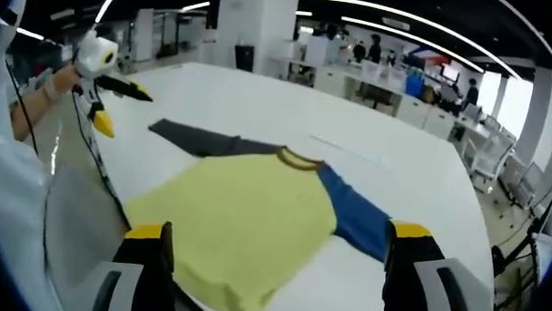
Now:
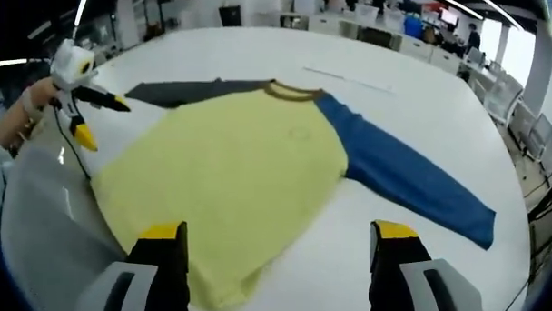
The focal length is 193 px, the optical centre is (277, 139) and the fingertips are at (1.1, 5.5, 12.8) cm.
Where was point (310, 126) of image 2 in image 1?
[311, 193]
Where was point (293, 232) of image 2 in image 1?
[295, 267]
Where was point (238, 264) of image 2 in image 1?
[258, 285]
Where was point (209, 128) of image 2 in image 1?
[232, 184]
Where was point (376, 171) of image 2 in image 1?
[358, 232]
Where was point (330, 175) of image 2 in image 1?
[323, 232]
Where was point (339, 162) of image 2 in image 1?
[330, 223]
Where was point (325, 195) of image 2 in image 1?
[317, 246]
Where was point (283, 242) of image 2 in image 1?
[287, 273]
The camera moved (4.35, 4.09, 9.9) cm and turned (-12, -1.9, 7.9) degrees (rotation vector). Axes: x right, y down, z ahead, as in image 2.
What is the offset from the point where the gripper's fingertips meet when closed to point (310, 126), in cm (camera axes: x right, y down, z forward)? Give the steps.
In image 1: (311, 193)
Lens distortion: too large to triangulate
Depth ≈ 31.8 cm
Right of the camera = (x − centre x) × depth ÷ focal length = (310 − 277) × 31.8 ÷ 193 = 5.4 cm
Down from the camera = (y − centre y) × depth ÷ focal length = (126 − 139) × 31.8 ÷ 193 = -2.1 cm
Offset = (right, down, depth) − fingertips = (5.4, -2.1, 31.8) − (1.1, 5.5, 12.8) = (4.3, -7.6, 19.0) cm
If I closed now, would that point be between the fingertips? no
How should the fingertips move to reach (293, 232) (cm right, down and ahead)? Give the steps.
In image 1: (295, 267)
Lens distortion: too large to triangulate
Depth ≈ 18.2 cm
Right of the camera ≈ 1.7 cm
Down from the camera ≈ 9.5 cm
Offset = (right, down, depth) − fingertips = (1.7, 9.5, 18.2) − (1.1, 5.5, 12.8) = (0.6, 4.0, 5.4) cm
If I closed now, would that point be between the fingertips? no
